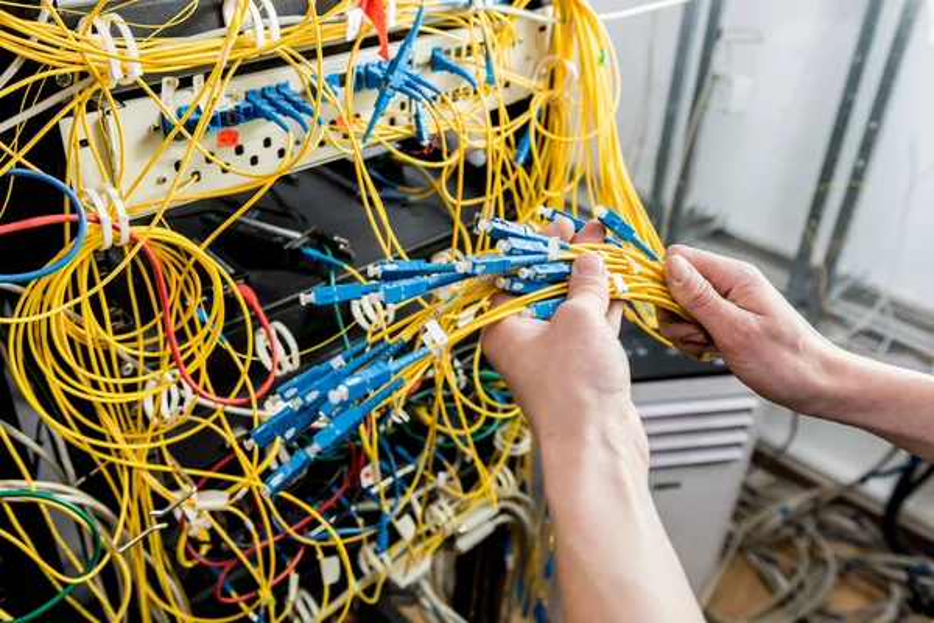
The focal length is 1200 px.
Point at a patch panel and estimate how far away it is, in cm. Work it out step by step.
Pixel: (270, 133)
Endpoints: (73, 175), (545, 49)
Size in the image = √((545 - 73)² + (175 - 49)²) = 489 px
Real size ≈ 43.8 cm
Distance from the camera = focal length · real size / size in the image = 1200 · 43.8 / 489 = 107.5 cm
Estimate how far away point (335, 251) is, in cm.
129.1
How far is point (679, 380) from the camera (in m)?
1.549
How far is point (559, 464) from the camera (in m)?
0.936
